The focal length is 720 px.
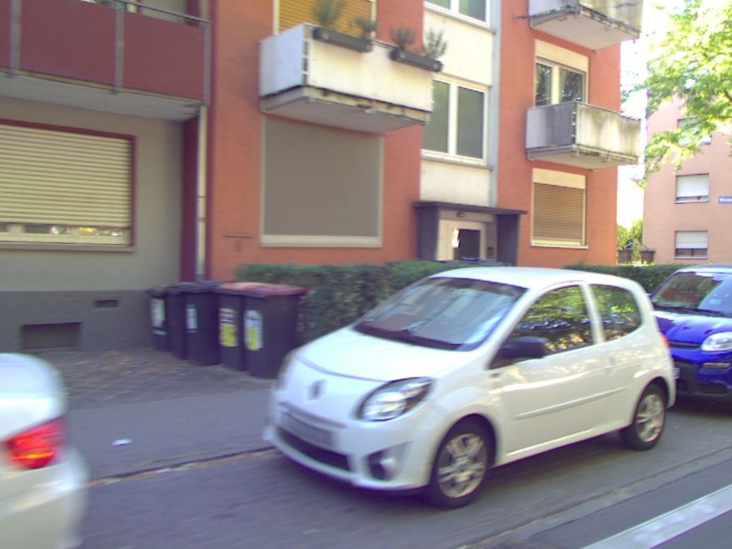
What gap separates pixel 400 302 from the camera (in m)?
5.93

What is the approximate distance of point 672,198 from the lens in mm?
38152

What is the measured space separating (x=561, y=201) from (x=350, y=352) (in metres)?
12.4

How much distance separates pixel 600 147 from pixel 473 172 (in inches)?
111

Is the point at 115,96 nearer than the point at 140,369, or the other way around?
the point at 140,369

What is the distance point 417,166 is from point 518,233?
10.4ft

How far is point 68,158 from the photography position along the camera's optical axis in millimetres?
10027

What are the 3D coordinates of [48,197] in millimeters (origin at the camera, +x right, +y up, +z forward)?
(-4311, 1011, 9861)

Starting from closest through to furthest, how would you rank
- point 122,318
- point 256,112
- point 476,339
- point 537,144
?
point 476,339 → point 122,318 → point 256,112 → point 537,144

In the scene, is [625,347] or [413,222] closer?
[625,347]

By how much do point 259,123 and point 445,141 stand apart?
4390 mm

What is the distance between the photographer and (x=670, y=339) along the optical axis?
6300 mm

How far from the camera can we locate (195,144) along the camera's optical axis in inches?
416

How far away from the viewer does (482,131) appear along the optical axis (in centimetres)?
1495

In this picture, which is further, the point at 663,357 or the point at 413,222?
the point at 413,222

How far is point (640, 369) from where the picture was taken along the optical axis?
233 inches

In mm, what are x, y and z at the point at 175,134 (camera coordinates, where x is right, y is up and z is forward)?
(-2847, 2021, 10809)

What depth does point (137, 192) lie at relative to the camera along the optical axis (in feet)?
34.4

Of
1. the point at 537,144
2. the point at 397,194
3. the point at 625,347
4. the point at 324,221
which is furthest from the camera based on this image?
the point at 537,144

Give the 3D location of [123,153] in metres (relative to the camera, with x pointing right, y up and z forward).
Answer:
(-3.50, 1.68, 10.45)

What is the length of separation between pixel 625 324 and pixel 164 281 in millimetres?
6911

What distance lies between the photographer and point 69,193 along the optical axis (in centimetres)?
998

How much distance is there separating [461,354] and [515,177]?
11.0 meters
